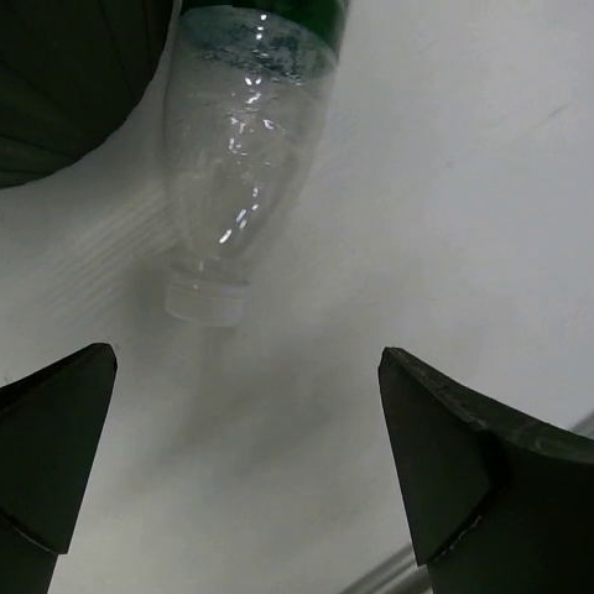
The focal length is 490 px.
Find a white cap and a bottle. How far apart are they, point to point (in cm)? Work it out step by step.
White cap: at (194, 300), depth ≈ 18.8 cm
Bottle: at (253, 62), depth ≈ 16.5 cm
Offset in the image plane ≈ 8.4 cm
Depth offset = 18.8 - 16.5 = 2.3 cm
Distance = sqrt(offset in the image plane^2 + depth offset^2) = sqrt(8.4^2 + 2.3^2) = 8.7 cm
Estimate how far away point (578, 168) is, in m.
0.245
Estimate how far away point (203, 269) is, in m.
0.186
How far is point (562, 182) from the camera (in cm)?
24.5
